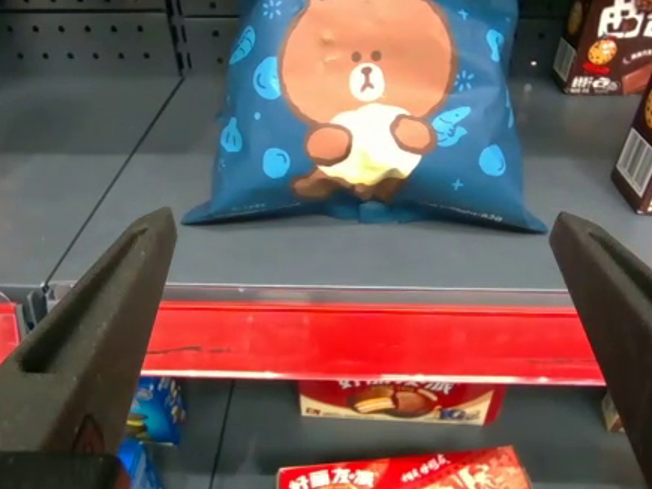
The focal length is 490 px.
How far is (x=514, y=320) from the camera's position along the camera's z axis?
0.238 meters

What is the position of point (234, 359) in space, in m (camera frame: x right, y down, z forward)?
(-0.046, 0.058, 0.247)

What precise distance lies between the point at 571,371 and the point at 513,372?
0.029 m

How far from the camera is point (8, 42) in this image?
45.2cm

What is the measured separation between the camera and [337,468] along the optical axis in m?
0.485

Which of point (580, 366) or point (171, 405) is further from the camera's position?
point (171, 405)

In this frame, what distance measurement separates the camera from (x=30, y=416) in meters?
0.068

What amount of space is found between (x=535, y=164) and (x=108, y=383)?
0.319 meters

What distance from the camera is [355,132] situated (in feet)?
0.782

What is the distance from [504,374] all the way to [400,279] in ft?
0.233

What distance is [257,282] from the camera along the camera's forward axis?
247 mm

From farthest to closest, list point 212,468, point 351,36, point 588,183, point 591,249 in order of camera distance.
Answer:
point 212,468
point 588,183
point 351,36
point 591,249

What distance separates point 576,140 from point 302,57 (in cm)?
23.4

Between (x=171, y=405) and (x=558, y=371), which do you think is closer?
(x=558, y=371)

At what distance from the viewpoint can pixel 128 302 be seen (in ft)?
0.310

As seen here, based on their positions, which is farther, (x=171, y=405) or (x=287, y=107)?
(x=171, y=405)

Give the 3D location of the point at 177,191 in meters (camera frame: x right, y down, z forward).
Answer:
(-0.094, -0.034, 0.314)

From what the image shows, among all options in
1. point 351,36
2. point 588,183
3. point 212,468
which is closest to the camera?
point 351,36

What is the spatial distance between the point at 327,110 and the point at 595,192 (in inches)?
7.29

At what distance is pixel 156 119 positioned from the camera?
390mm

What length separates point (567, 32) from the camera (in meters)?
0.424

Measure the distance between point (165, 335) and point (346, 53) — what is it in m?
0.164

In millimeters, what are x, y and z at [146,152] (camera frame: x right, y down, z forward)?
(-129, -66, 352)
